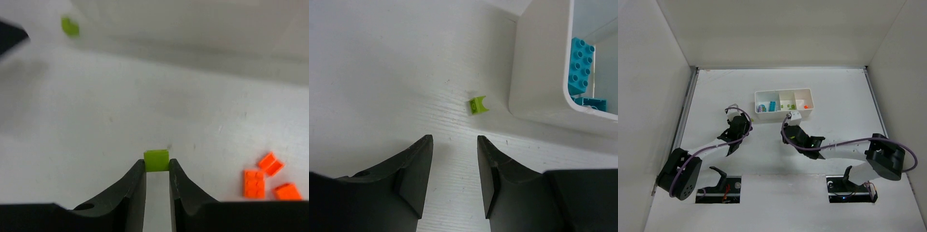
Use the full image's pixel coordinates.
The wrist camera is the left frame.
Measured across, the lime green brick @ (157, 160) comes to 15 mm.
